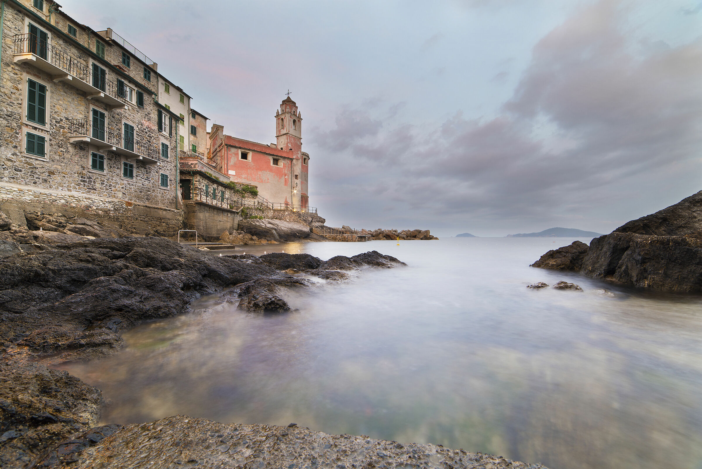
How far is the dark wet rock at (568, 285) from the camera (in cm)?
460.0
